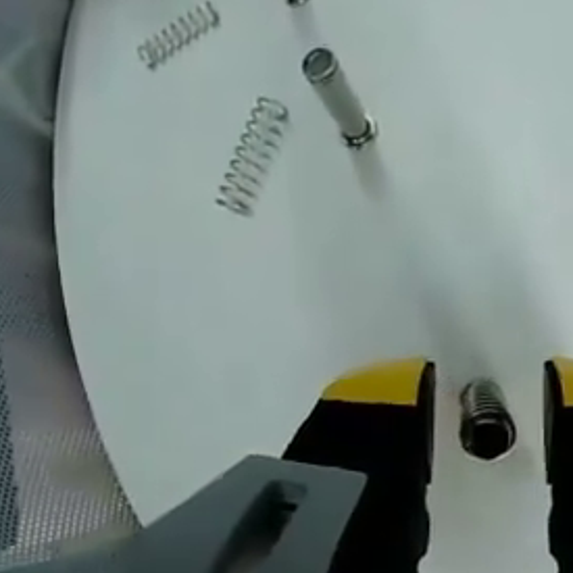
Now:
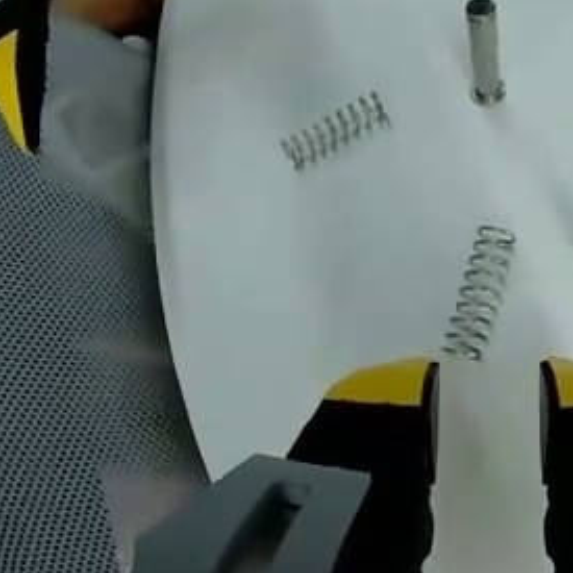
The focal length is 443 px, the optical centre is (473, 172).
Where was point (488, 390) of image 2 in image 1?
[260, 244]
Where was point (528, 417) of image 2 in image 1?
[289, 271]
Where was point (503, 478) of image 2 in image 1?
[268, 328]
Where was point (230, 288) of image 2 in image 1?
[100, 172]
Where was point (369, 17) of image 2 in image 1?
out of view
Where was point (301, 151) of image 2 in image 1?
[159, 59]
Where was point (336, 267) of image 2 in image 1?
[168, 146]
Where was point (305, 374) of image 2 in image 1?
[139, 234]
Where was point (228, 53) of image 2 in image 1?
out of view
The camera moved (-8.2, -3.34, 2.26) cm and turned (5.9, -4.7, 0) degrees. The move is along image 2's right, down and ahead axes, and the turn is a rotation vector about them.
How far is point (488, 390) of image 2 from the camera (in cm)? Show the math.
Same point in image 1: (260, 244)
Lens distortion: too large to triangulate
Depth ≈ 15.1 cm
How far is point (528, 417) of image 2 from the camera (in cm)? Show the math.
Same point in image 1: (289, 271)
Lens distortion: too large to triangulate
Depth ≈ 14.6 cm
